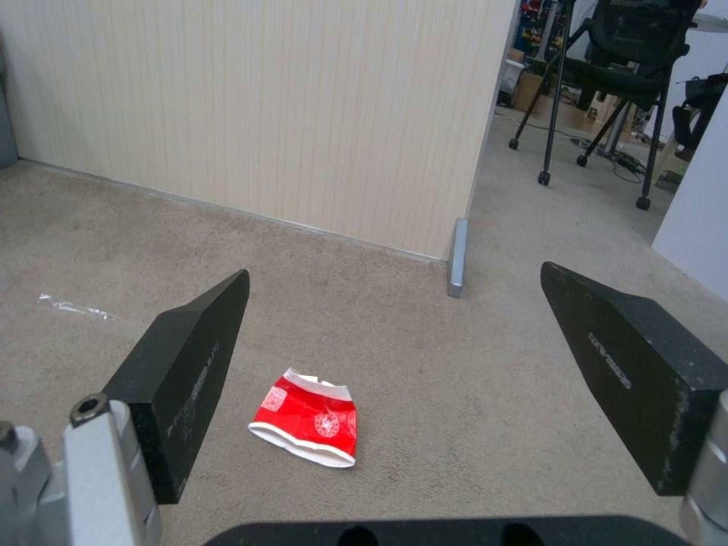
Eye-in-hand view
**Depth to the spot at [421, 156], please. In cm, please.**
I'd estimate 95cm.

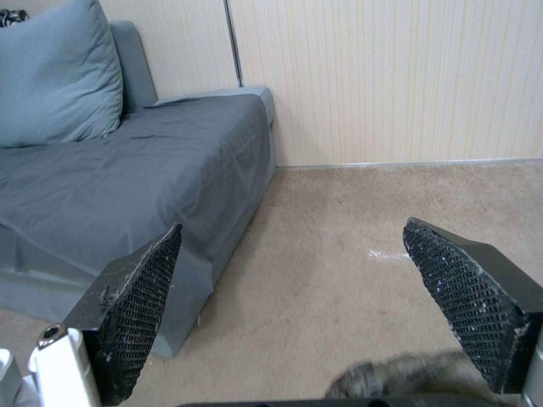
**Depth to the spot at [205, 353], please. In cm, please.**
I'd estimate 63cm.

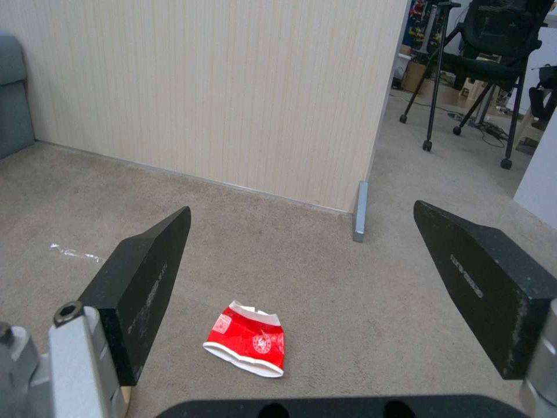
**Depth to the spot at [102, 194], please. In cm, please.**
I'd estimate 90cm.

